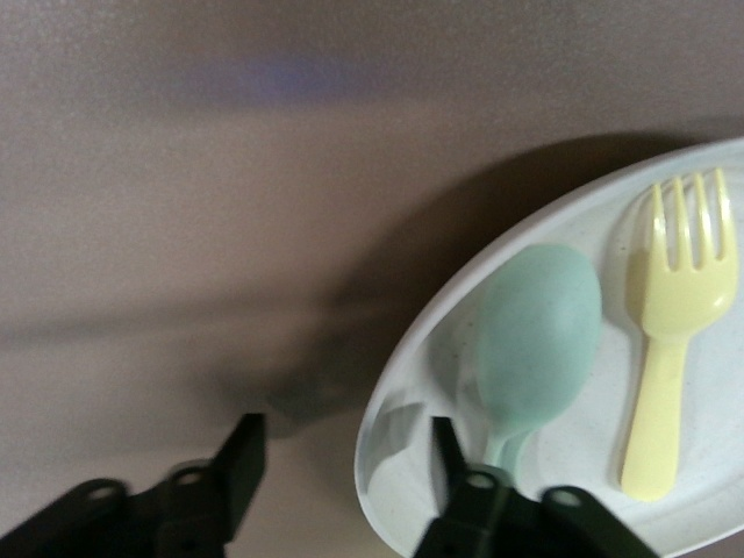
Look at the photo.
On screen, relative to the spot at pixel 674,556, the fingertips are higher.
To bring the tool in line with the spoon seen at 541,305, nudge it right.
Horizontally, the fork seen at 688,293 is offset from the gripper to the right.
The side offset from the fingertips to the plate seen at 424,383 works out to 2.7cm right.
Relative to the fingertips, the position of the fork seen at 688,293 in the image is higher.
